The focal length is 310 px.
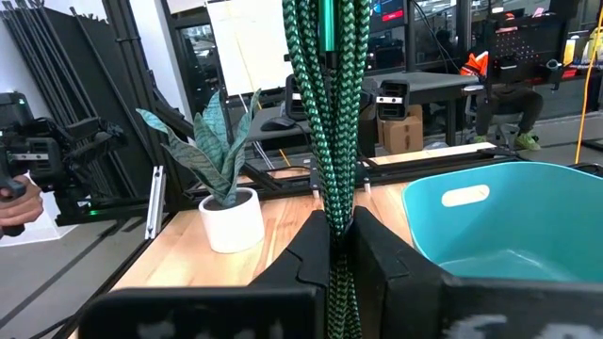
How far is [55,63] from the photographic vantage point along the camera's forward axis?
2.12m

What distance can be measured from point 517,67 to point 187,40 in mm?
2832

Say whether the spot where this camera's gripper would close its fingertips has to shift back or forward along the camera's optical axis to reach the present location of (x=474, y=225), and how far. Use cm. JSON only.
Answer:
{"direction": "forward", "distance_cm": 26.7}

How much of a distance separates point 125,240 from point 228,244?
2.12 m

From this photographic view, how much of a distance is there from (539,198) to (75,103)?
274.6 centimetres

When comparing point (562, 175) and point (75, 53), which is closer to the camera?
point (562, 175)

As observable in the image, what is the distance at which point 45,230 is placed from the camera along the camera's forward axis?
2.35m

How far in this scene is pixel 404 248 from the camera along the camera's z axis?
7.4 centimetres

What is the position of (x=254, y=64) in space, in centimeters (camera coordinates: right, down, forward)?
(-46.5, -92.8, 270.1)

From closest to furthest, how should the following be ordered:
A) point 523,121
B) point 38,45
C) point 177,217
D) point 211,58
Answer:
point 177,217 < point 38,45 < point 523,121 < point 211,58

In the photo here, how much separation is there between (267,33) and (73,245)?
224.0cm

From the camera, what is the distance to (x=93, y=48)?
7.400 feet

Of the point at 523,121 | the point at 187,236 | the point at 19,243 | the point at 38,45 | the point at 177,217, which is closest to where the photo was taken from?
the point at 187,236

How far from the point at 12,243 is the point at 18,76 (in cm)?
127.7

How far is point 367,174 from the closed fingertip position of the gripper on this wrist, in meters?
0.56

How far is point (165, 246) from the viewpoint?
524mm

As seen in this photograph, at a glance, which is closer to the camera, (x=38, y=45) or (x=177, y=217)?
(x=177, y=217)

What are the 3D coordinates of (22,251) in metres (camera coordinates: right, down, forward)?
(-2.102, 0.607, 2.238)

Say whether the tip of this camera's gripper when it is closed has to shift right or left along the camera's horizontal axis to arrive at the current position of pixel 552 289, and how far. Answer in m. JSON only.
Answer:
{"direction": "right", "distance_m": 0.018}

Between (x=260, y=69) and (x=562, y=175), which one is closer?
(x=562, y=175)

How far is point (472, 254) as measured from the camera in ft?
1.24

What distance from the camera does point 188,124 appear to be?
58.5 centimetres

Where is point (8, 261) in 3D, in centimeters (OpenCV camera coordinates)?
(-210.7, 64.6, 214.1)

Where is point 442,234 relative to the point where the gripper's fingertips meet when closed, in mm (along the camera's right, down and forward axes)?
(154, 62, 265)

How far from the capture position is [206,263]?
0.46 metres

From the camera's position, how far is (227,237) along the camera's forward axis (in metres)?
0.47

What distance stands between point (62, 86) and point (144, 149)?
0.70 metres
